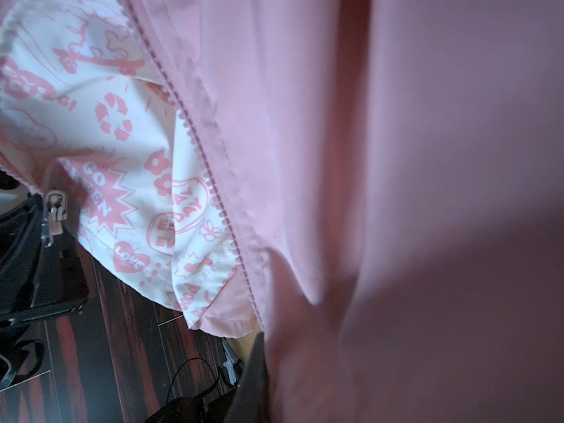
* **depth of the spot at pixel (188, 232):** 0.16 m
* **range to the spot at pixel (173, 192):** 0.14 m
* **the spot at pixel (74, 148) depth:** 0.15 m
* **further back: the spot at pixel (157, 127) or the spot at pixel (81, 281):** the spot at pixel (81, 281)
